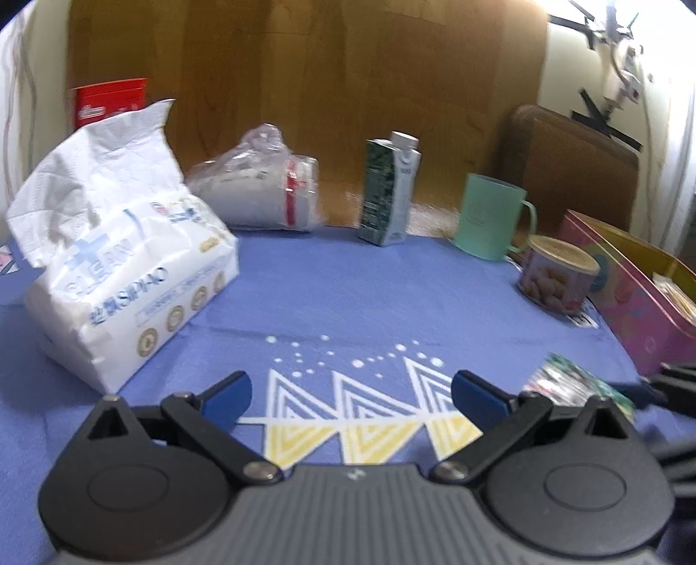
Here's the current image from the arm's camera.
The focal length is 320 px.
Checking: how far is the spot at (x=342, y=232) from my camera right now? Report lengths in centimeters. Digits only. 38.1
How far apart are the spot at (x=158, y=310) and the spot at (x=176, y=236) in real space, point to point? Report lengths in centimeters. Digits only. 4.9
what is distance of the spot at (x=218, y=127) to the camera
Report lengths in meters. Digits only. 0.369
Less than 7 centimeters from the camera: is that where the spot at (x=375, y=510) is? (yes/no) yes
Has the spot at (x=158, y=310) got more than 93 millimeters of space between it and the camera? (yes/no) yes
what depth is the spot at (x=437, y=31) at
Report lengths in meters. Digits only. 0.319
